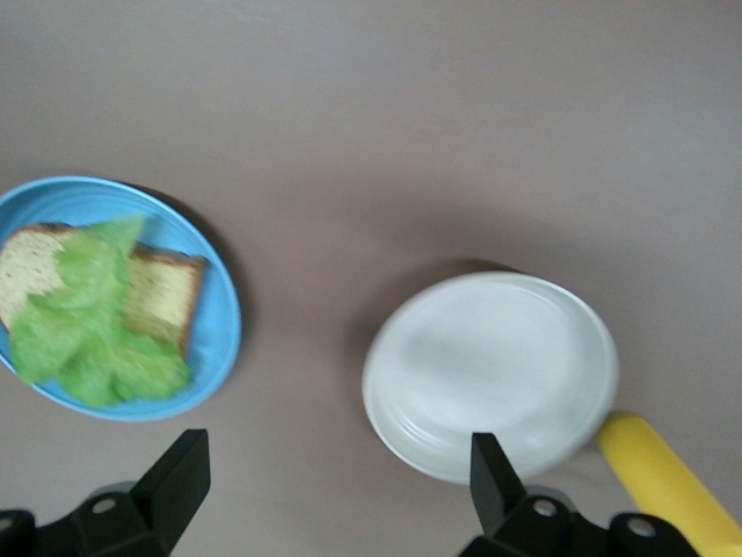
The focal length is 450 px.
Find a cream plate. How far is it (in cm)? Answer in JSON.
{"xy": [494, 371], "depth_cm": 37.6}
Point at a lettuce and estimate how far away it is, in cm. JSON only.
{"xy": [84, 332], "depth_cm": 31.9}
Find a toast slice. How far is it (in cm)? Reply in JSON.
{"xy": [171, 297], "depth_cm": 33.1}
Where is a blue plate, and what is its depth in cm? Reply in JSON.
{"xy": [223, 311], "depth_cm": 34.3}
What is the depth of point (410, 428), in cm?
38.7
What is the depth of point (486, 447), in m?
0.13
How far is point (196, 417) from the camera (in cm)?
39.7
